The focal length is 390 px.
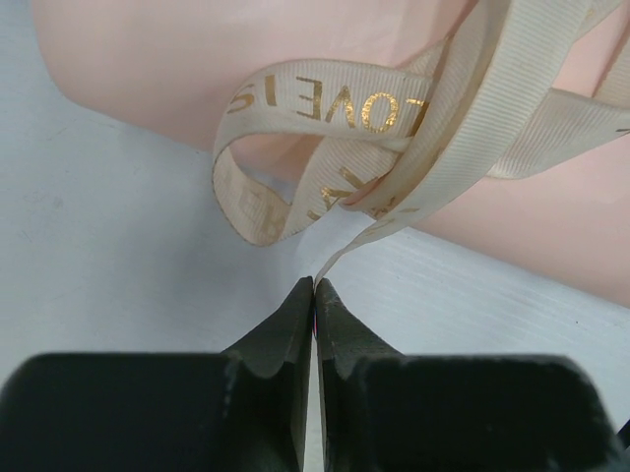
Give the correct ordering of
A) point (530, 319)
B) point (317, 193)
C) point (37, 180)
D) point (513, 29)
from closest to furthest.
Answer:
1. point (513, 29)
2. point (317, 193)
3. point (37, 180)
4. point (530, 319)

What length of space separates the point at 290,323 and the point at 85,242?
0.117 metres

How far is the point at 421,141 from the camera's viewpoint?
0.294 feet

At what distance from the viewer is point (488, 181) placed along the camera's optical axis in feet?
0.362

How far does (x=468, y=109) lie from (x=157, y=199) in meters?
0.125

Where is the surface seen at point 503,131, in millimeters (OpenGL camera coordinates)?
(42, 25, -87)

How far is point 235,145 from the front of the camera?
10.8 cm

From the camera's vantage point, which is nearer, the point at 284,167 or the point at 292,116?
the point at 292,116

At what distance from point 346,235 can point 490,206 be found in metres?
0.065

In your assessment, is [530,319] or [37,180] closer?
[37,180]

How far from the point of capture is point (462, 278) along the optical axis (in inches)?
6.88

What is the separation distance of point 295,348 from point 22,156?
14.5 cm

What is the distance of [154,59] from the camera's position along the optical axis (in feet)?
0.315

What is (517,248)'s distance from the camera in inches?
4.89

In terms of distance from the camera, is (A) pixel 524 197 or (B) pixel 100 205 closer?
(A) pixel 524 197

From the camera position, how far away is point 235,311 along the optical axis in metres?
0.177

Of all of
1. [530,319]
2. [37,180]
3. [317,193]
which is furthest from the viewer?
[530,319]

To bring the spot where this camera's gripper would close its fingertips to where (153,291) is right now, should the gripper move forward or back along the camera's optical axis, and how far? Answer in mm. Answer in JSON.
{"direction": "forward", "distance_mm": 23}

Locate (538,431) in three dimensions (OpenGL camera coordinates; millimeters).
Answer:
(17, -15, -30)

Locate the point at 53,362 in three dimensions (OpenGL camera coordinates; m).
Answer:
(-0.023, -0.011, -0.034)

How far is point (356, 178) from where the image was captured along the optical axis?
99 mm

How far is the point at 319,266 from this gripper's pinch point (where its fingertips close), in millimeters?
22

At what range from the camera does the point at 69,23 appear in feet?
0.306

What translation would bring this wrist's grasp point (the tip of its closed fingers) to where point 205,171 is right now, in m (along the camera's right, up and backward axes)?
(-0.043, 0.046, -0.007)

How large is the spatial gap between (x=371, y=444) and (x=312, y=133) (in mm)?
74

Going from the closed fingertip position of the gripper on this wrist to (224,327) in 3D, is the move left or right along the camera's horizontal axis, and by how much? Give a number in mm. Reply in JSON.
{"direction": "left", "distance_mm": 41}

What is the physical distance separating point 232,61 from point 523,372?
91 mm
